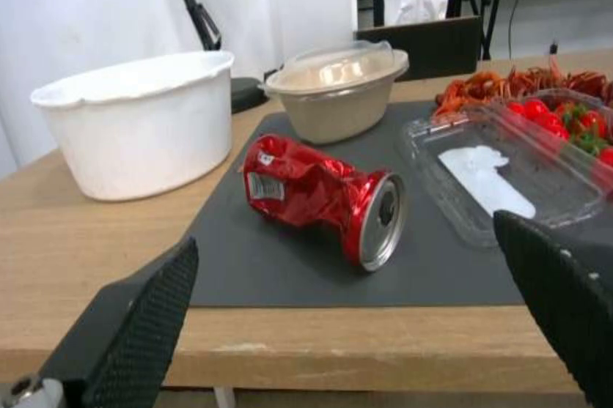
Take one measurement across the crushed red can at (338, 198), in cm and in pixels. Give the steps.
Real size ≈ 13.2 cm
Endpoints: (249, 150), (401, 233)
Apparent size = sqrt((401 - 249)^2 + (233 - 150)^2) = 173 px
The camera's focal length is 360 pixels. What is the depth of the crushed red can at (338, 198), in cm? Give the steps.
Depth = focal length * real size / apparent size = 360 * 13.2 / 173 = 27.5 cm
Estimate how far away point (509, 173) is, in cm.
31.7
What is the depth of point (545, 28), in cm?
253.0
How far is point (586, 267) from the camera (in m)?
0.08
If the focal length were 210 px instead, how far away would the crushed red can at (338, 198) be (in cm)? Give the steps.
Depth = focal length * real size / apparent size = 210 * 13.2 / 173 = 16.0 cm
